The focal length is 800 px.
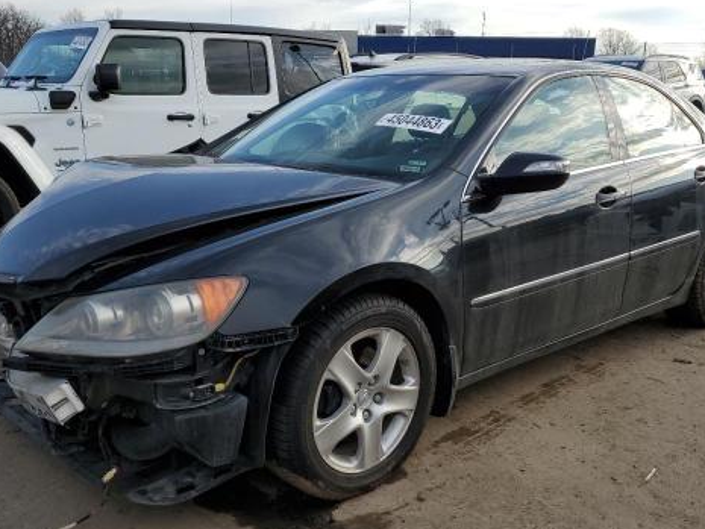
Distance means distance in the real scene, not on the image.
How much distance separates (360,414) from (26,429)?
3.89 feet

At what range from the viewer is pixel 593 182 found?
3.71 meters

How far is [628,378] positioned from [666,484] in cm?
114

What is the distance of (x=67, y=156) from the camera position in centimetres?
654

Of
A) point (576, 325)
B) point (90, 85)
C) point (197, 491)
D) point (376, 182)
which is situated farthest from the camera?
point (90, 85)

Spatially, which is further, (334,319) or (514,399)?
(514,399)

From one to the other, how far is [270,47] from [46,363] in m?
5.54

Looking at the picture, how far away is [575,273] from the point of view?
3.63 meters

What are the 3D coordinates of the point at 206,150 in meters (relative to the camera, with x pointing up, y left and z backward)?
(0.59, 0.75, -4.18)

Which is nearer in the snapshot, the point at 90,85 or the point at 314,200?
the point at 314,200

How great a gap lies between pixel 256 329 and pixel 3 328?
104cm

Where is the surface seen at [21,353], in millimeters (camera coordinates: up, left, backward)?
(-289, 1067, -2574)

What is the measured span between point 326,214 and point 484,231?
732mm

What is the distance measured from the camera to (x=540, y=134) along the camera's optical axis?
359 centimetres

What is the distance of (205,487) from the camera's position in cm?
254

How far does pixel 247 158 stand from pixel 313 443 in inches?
62.8

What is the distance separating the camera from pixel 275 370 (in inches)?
101

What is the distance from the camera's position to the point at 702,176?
14.6ft

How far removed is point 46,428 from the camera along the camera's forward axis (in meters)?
2.74

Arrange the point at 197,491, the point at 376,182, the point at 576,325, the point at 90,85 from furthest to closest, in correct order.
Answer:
the point at 90,85
the point at 576,325
the point at 376,182
the point at 197,491

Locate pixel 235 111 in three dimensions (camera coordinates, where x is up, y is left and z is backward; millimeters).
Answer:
(1372, 1047, -7235)

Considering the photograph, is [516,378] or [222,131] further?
[222,131]

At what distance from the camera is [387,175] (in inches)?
127
